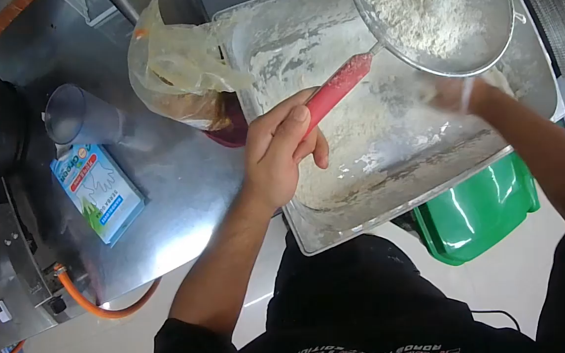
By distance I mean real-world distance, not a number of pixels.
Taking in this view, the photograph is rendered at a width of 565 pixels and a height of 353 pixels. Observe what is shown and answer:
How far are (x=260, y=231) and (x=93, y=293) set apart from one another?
17.45 inches

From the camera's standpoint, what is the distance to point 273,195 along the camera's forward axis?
0.284 m

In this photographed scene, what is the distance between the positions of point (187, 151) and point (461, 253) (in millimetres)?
669

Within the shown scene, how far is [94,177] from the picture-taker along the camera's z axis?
44.8cm

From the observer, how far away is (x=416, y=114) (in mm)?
493

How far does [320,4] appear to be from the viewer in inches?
15.05

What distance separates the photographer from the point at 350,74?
0.267 m

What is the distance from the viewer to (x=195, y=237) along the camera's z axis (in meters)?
0.490

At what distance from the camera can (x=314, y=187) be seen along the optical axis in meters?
0.475

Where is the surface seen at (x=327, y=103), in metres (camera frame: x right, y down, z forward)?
(0.041, -0.067, 0.271)

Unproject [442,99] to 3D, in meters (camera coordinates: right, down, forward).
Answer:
(0.229, -0.109, 0.381)

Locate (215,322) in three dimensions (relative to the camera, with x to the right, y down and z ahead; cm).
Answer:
(-9.3, 19.2, 35.9)

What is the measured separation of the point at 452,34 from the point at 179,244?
1.723 feet

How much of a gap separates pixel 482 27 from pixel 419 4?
0.331 ft

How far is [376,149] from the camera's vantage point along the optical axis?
1.623 feet

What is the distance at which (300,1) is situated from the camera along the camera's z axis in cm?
35.7
